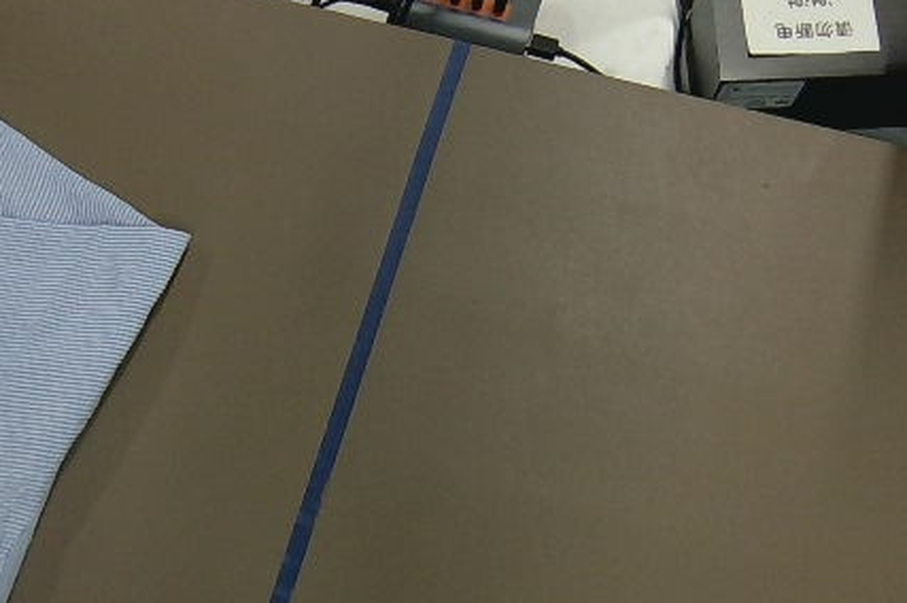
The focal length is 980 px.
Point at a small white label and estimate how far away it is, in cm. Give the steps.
Position in the image: (793, 18)
Opposite edges: (743, 21), (873, 14)
Size in the image = √((873 - 743)² + (21 - 14)²) = 130 px
Physical size ≈ 7.9 cm
Depth = focal length · physical size / size in the image = 980 · 7.9 / 130 = 59.6 cm
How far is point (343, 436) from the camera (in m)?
0.511
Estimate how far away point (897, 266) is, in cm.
52.6
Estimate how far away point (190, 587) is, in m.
0.495
